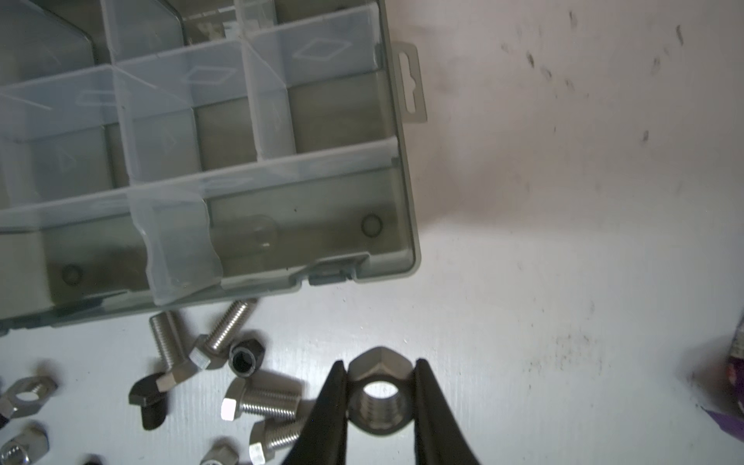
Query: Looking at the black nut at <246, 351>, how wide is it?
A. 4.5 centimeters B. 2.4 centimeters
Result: B
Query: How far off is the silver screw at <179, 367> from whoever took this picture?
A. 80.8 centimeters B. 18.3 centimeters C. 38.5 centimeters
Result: B
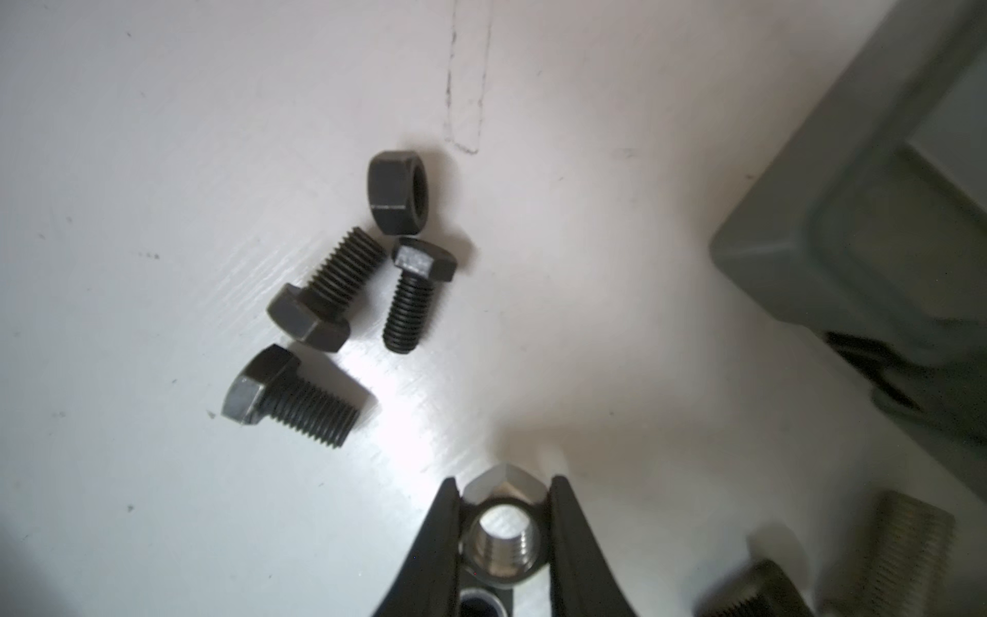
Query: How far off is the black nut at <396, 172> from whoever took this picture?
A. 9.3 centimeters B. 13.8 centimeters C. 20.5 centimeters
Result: A
